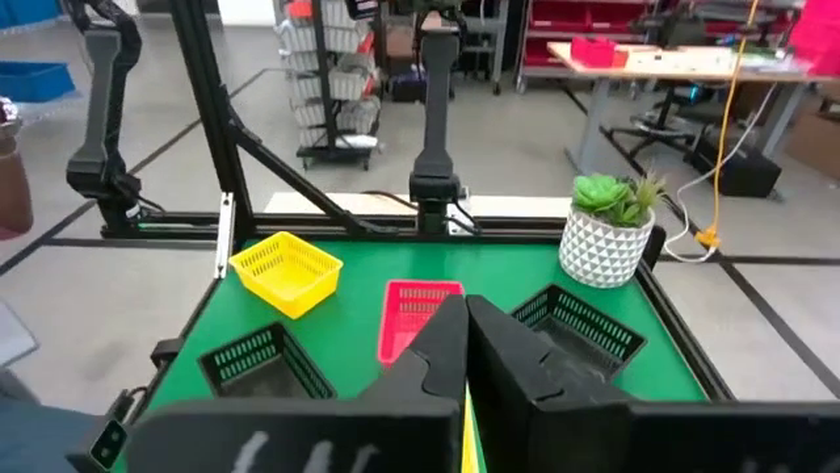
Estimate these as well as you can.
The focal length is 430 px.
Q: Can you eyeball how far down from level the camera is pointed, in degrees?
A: approximately 37°
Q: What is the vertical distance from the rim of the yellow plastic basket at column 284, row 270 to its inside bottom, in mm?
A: approximately 52 mm
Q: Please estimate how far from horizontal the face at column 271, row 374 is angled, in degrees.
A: approximately 1°
